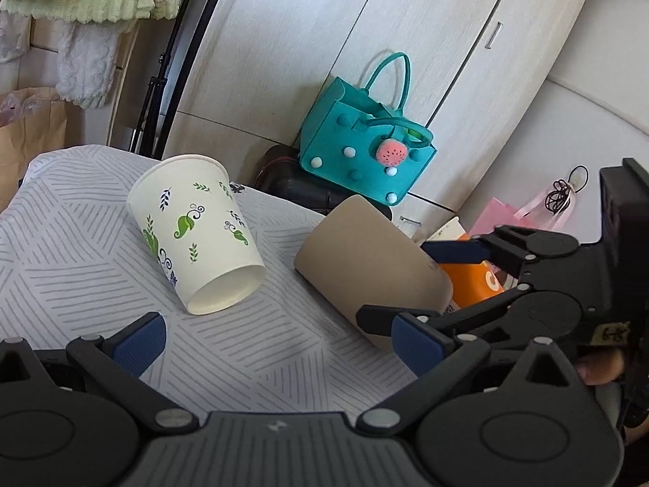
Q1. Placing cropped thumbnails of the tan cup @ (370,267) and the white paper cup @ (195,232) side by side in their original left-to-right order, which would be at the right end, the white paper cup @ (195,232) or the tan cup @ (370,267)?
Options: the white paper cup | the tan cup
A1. the tan cup

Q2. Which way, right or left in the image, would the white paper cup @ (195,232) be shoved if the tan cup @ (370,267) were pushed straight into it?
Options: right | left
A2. left

